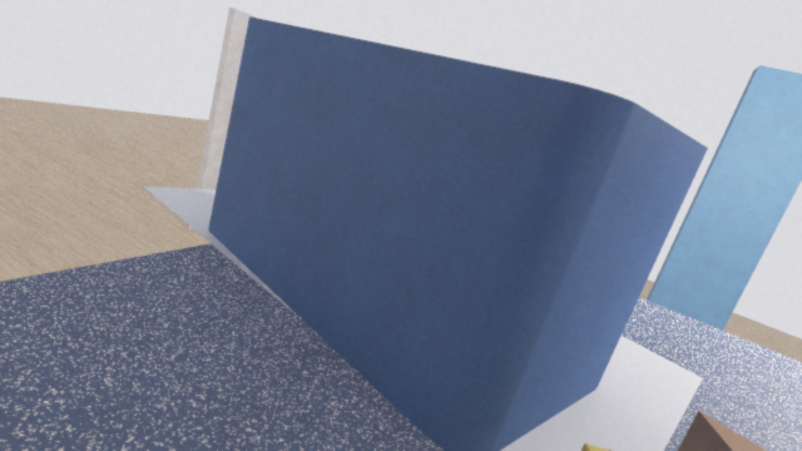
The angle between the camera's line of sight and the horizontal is 15 degrees.
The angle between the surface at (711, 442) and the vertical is 0 degrees.
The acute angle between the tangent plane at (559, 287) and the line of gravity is 0 degrees.
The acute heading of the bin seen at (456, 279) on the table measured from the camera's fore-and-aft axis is 49 degrees.
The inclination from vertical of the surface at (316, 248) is 0 degrees.
